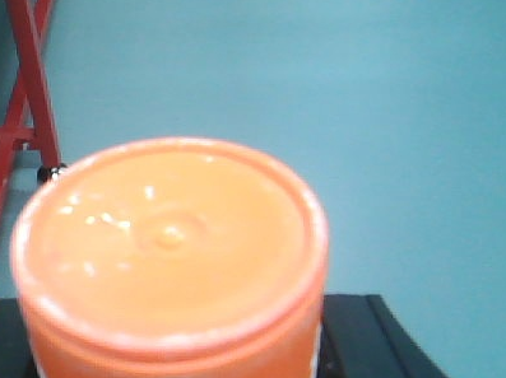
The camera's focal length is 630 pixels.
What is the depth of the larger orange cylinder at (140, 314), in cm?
9.9
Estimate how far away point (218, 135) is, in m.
1.643
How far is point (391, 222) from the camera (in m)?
1.465
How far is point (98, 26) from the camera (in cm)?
196.1
